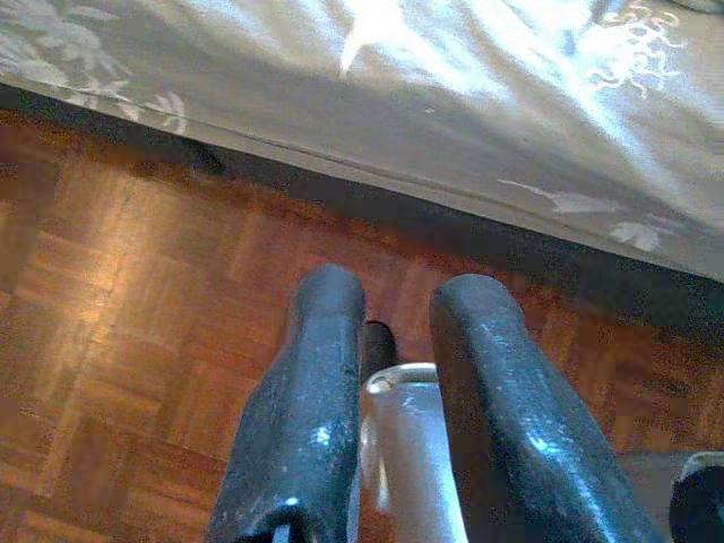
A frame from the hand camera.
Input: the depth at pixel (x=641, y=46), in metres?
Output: Close to 0.263 metres.
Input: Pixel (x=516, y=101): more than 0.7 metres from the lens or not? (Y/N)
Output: N
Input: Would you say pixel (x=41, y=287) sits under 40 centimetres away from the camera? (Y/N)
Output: N
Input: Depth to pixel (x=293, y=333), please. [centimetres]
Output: I'd estimate 7.4 centimetres.
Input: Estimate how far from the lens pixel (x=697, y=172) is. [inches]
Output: 11.2 inches, roughly.
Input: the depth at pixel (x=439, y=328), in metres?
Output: Looks like 0.097 metres.
